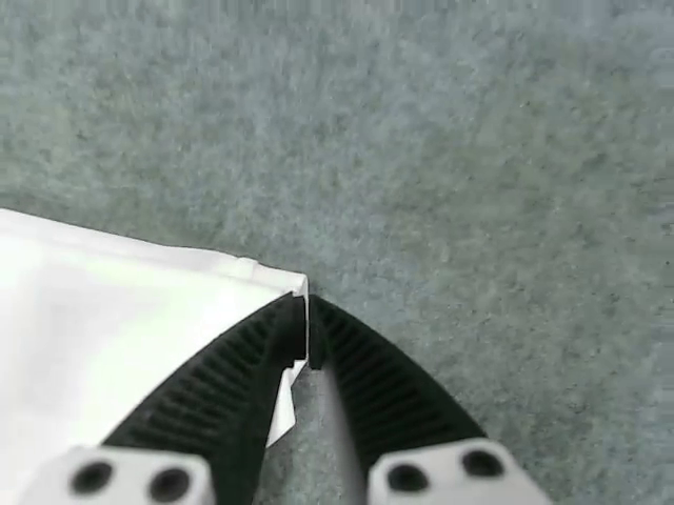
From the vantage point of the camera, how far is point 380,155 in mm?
178

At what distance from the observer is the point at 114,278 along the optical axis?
16.7 cm

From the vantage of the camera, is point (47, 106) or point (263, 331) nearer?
point (263, 331)

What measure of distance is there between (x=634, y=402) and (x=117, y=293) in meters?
0.212

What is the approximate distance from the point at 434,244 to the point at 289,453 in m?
0.101

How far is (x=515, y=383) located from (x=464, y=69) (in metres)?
0.125

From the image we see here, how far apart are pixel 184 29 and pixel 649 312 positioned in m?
0.211

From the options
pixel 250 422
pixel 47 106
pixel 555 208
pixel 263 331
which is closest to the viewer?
pixel 250 422

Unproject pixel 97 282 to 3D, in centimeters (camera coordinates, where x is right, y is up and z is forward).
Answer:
(-8.1, -1.2, 16.7)

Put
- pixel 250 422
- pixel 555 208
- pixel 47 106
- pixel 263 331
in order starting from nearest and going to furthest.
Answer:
1. pixel 250 422
2. pixel 263 331
3. pixel 47 106
4. pixel 555 208

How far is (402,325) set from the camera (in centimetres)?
18.7

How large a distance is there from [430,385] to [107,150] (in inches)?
5.37

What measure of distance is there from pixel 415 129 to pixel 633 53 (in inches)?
3.50

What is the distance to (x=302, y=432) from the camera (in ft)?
0.624

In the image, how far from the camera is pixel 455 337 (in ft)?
0.624

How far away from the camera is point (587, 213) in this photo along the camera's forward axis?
0.190 m

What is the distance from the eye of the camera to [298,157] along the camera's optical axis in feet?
0.577

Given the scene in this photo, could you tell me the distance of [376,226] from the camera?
0.182 metres

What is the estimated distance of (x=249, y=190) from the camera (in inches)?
6.91

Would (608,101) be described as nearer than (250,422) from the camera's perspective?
No

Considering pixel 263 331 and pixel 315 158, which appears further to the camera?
pixel 315 158

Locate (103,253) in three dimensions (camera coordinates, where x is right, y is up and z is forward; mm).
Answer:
(-79, -2, 167)

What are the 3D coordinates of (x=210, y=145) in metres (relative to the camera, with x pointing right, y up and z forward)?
(-0.043, 0.036, 0.172)
